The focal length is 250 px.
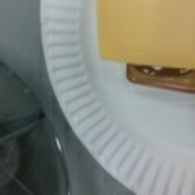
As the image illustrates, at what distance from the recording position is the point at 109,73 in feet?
0.590

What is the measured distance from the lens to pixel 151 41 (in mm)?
131

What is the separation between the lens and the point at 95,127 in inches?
7.30

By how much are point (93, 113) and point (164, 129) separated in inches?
2.12

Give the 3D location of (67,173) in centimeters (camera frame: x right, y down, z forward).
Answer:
(-3.6, 6.5, 23.6)

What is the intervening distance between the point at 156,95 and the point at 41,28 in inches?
3.85

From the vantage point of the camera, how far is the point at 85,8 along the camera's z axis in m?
0.172

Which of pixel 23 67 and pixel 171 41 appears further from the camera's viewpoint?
pixel 23 67

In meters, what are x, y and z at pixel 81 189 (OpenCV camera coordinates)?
(-0.022, 0.079, 0.233)

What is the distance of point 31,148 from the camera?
254 millimetres

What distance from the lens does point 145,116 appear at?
6.79 inches

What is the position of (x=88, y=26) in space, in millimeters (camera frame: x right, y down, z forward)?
(-12, -56, 176)

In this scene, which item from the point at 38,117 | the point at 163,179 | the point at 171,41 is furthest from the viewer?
the point at 38,117

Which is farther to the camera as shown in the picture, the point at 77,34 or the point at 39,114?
the point at 39,114

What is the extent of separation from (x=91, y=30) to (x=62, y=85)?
47 mm

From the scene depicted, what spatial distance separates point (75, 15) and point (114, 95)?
6.2 cm

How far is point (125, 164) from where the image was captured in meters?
0.177

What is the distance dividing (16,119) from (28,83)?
3.6 centimetres

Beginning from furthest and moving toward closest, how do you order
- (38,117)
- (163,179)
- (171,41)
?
(38,117), (163,179), (171,41)

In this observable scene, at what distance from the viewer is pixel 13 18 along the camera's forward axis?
0.227 meters

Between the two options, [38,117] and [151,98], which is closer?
[151,98]

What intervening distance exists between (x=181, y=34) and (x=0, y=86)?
0.605ft

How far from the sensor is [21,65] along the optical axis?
0.237 metres
